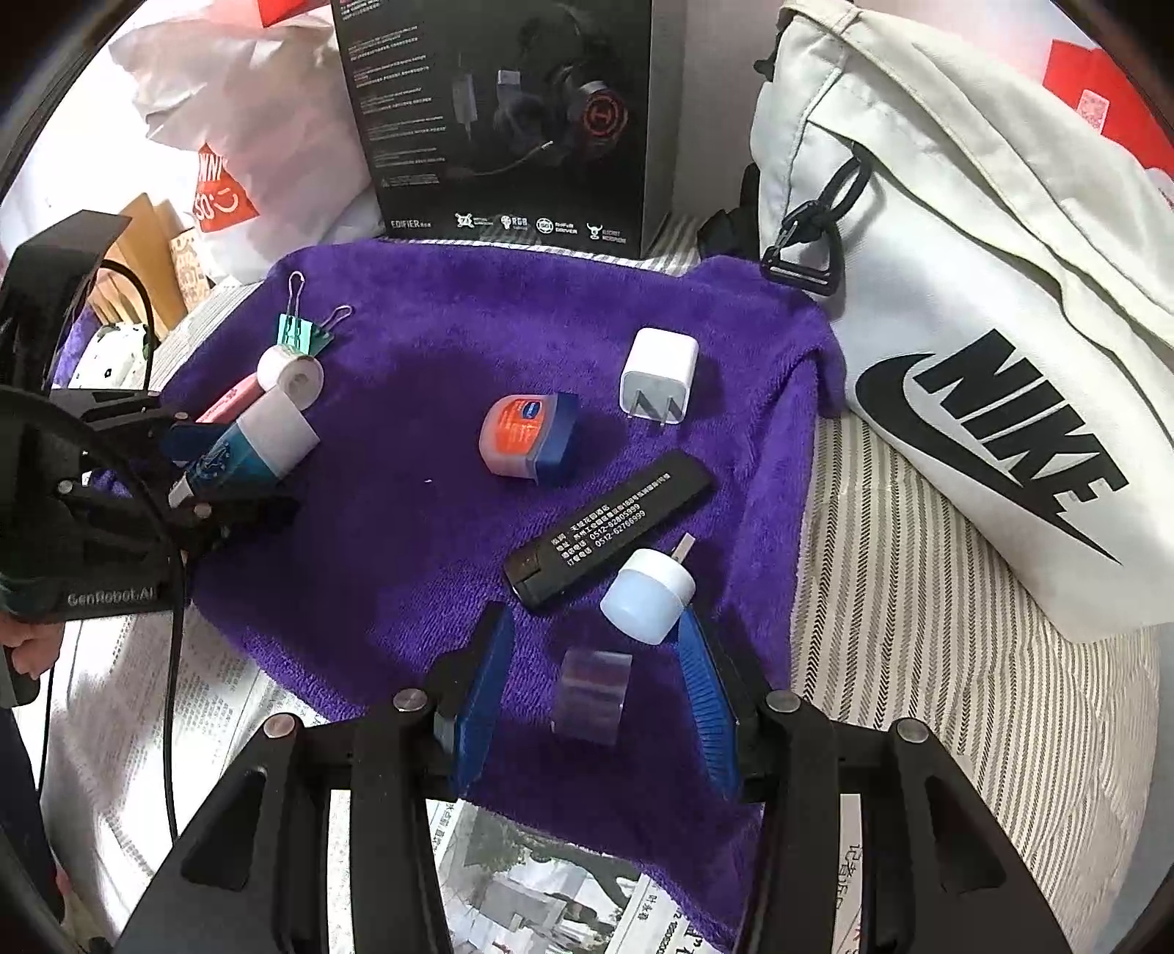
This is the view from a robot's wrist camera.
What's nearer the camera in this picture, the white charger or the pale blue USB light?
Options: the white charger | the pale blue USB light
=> the pale blue USB light
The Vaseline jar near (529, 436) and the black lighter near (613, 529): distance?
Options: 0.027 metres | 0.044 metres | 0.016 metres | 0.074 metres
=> 0.044 metres
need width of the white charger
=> 0.027 metres.
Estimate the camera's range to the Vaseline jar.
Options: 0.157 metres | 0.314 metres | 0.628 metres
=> 0.157 metres
